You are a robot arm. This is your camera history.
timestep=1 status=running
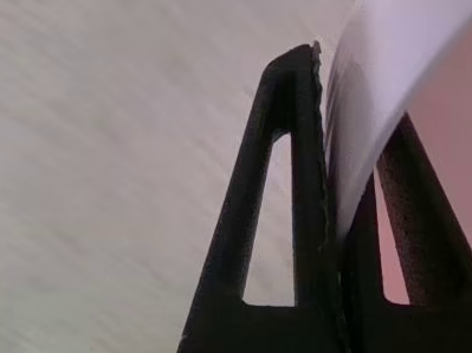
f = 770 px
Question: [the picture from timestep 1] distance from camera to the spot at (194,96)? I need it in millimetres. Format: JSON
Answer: {"estimate_mm": 156}

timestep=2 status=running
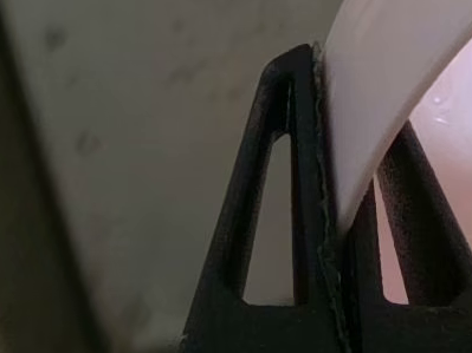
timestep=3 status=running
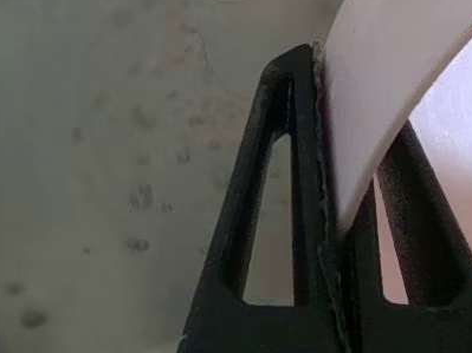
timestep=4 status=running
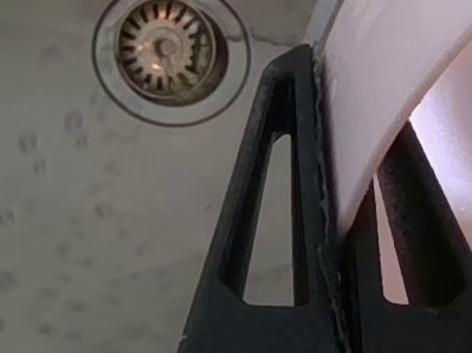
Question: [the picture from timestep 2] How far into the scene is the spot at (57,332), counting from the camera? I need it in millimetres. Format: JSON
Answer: {"estimate_mm": 459}

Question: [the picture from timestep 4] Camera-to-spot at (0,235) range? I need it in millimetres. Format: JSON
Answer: {"estimate_mm": 522}

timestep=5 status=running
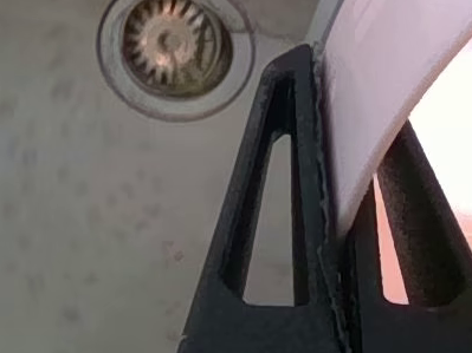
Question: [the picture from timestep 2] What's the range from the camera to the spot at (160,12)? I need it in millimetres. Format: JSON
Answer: {"estimate_mm": 556}

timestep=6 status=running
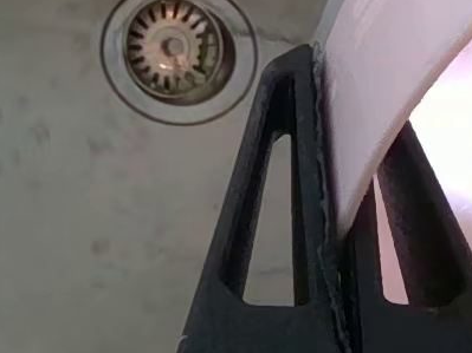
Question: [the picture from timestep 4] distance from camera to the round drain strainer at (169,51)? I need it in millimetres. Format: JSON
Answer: {"estimate_mm": 574}

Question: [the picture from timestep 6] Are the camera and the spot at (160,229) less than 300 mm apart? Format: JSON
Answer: {"estimate": false}

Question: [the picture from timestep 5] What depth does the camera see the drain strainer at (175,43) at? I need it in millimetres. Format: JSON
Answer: {"estimate_mm": 575}

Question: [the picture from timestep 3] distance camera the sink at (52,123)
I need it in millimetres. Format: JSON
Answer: {"estimate_mm": 511}

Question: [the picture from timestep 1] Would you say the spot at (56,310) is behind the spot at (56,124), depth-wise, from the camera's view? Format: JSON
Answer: {"estimate": true}

